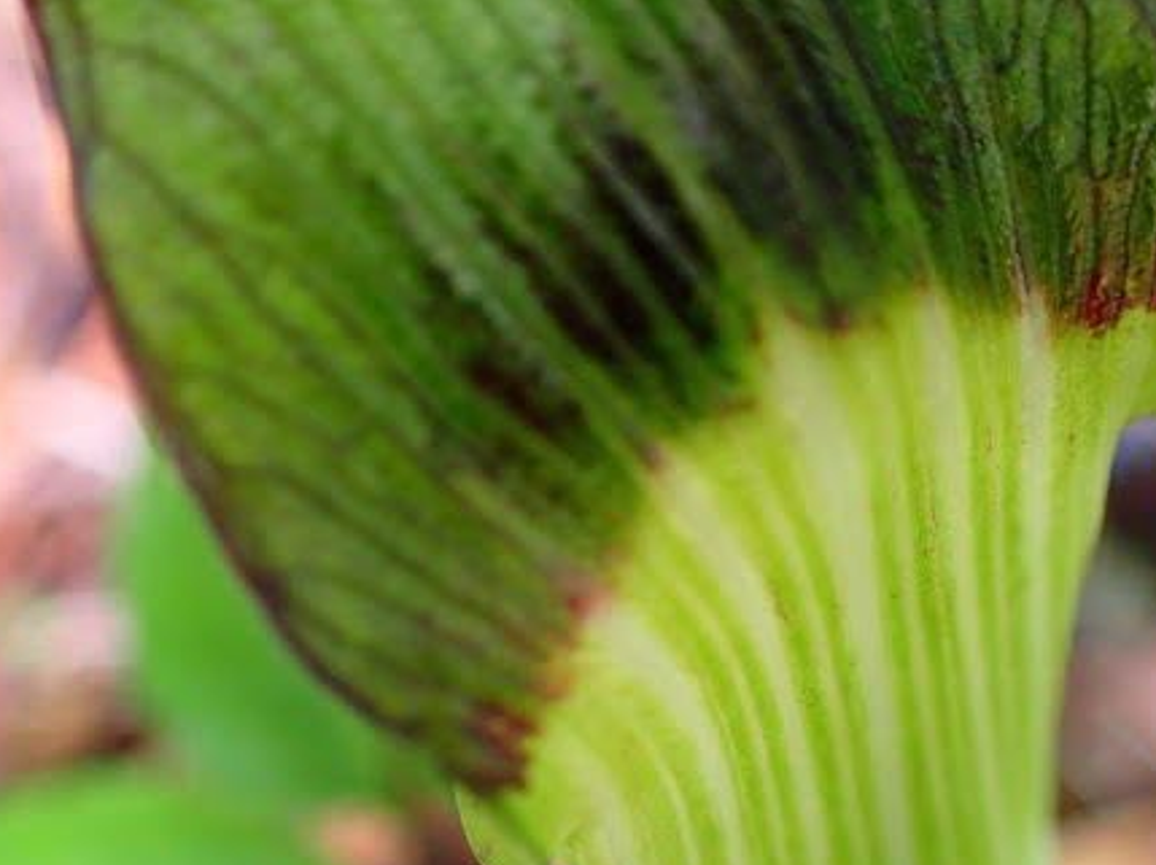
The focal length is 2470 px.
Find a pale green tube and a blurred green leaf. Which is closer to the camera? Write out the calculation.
Pale green tube: at (866, 796), depth ≈ 11.9 cm
Blurred green leaf: at (235, 669), depth ≈ 21.0 cm
Comparison: 11.9 < 21.0
Closer: pale green tube
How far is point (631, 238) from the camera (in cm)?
9.8
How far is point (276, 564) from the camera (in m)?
0.095
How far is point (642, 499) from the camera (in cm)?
9.9
